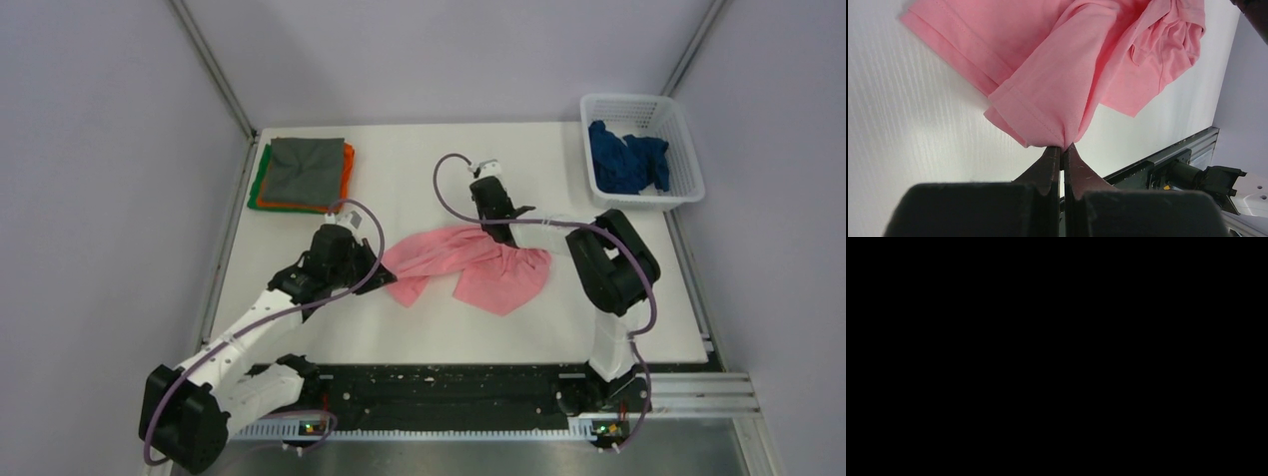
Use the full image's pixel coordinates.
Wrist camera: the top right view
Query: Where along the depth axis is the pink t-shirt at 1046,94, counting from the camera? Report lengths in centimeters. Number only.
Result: 15
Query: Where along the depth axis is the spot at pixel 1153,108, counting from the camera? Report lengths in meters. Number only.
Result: 0.42
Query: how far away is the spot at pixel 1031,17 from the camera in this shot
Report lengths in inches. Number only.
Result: 9
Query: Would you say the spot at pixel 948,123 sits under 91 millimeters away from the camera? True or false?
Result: false
